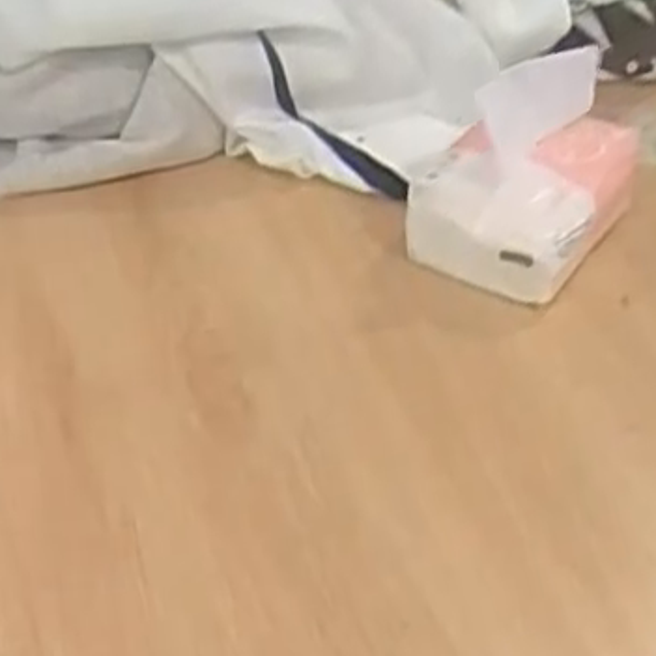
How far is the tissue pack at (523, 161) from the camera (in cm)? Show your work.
Endpoints: (597, 50), (436, 271)
Actual size ~ 14.9 cm
Apparent size = sqrt((597 - 436)**2 + (271 - 50)**2) = 273 px
Focal length ~ 1120 px
Depth = focal length * actual size / apparent size = 1120 * 14.9 / 273 = 61.1 cm
